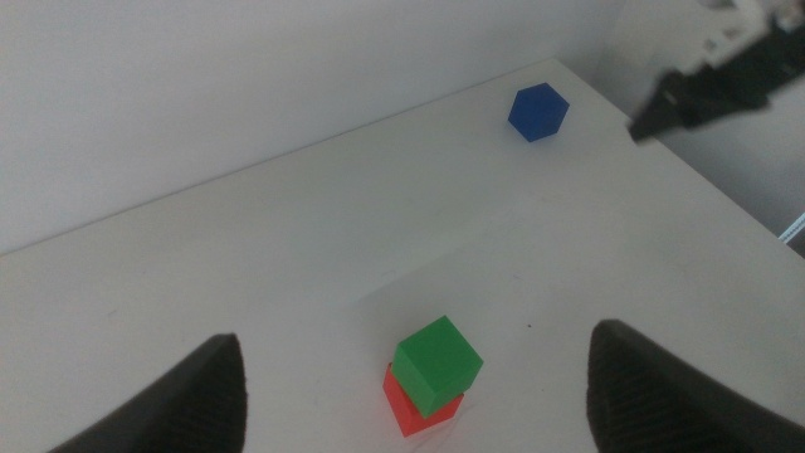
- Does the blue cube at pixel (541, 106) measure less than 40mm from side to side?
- no
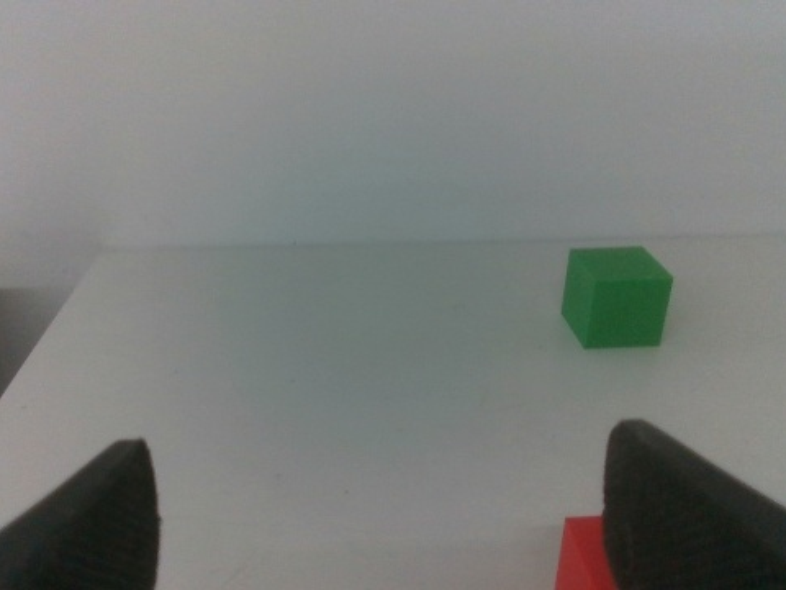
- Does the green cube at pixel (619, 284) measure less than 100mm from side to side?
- yes
